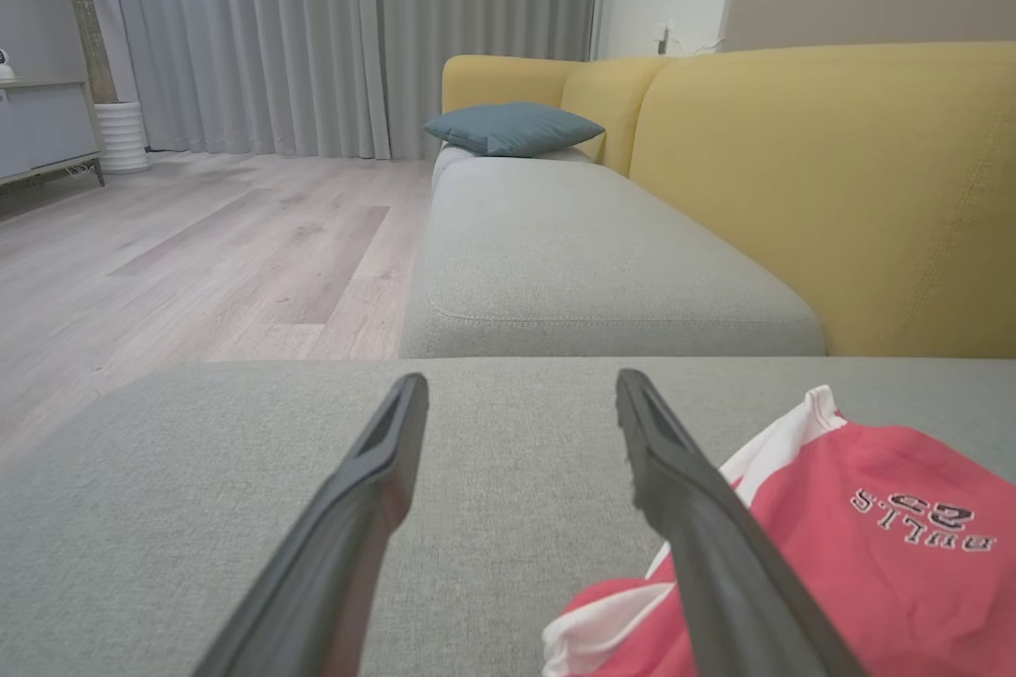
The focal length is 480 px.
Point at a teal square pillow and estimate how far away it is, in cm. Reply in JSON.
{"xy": [511, 129], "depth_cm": 156.1}
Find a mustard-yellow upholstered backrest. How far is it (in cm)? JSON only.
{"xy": [873, 186], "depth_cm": 60.8}
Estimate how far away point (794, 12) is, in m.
1.207
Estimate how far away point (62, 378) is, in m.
0.956
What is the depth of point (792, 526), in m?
0.217
